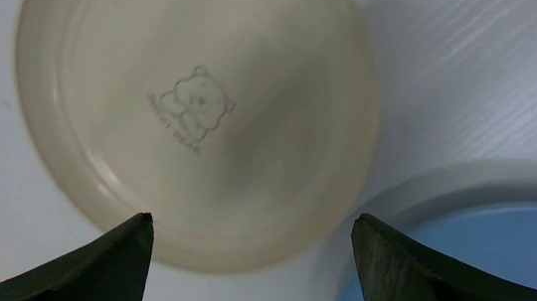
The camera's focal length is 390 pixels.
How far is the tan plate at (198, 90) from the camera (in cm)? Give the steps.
True size ~ 20.0 cm
Opposite edges: (20, 96), (376, 96)
Apparent size = 376 - 20 = 356 px
Depth = focal length * true size / apparent size = 390 * 20.0 / 356 = 21.9 cm
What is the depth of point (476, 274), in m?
0.088
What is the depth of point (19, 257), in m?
0.312
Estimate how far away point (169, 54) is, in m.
0.210
